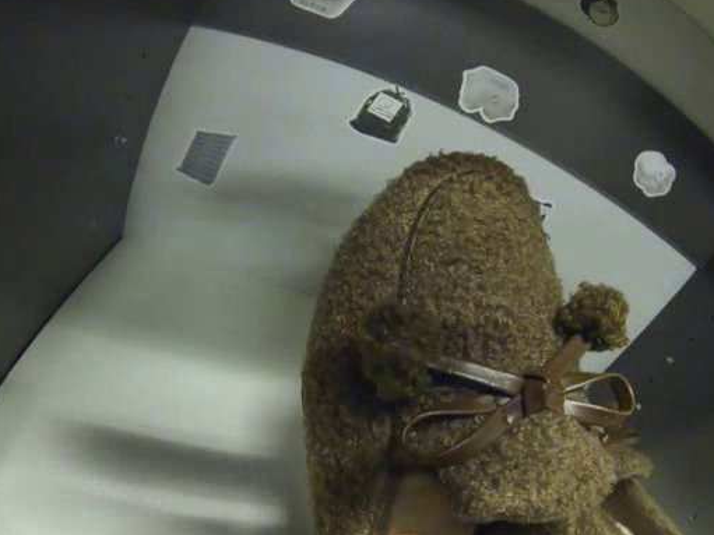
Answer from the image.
Looking through the camera, the surface at (243,171) is about 317 millimeters away.
The camera sees the surface at (446,141) at a depth of 308 millimeters.
The camera sees the held shoe @ (456,377) at a depth of 120 millimeters.
